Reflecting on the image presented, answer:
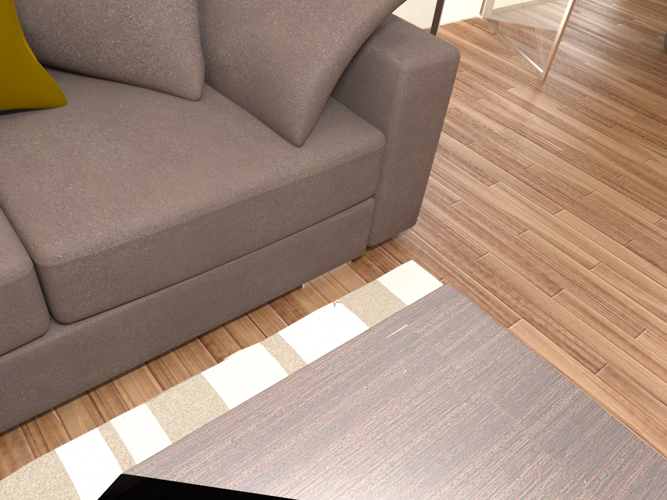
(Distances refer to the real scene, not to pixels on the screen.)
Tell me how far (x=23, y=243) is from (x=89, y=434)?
548mm

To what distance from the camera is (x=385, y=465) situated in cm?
92

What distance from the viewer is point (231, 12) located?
5.28 ft

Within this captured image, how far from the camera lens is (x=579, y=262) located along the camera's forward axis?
7.33 feet

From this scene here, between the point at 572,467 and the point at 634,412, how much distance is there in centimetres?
94

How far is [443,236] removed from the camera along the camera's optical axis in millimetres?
2261

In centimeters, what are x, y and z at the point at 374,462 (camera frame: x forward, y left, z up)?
(93, -7, -34)

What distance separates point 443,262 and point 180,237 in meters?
1.08

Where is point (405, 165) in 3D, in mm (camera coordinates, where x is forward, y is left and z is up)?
(1884, -235, 275)

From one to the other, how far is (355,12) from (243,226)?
0.63m

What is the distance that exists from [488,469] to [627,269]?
1.60 metres

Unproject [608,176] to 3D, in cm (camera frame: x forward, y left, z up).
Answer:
(274, -130, 35)

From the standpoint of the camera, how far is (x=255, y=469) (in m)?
0.90

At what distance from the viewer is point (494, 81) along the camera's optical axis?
3.38 metres

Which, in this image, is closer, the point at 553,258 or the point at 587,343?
the point at 587,343

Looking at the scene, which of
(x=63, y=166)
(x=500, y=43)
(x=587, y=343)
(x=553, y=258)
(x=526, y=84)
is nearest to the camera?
(x=63, y=166)

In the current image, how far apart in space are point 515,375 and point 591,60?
3.37 metres

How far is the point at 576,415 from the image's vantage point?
3.40 ft

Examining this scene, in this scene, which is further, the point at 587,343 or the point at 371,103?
the point at 587,343

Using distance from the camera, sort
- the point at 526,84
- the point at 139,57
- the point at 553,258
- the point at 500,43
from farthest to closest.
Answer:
1. the point at 500,43
2. the point at 526,84
3. the point at 553,258
4. the point at 139,57

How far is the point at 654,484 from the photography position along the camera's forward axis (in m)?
0.95

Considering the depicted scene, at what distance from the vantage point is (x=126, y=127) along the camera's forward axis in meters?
1.54

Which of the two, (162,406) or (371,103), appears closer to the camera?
(162,406)
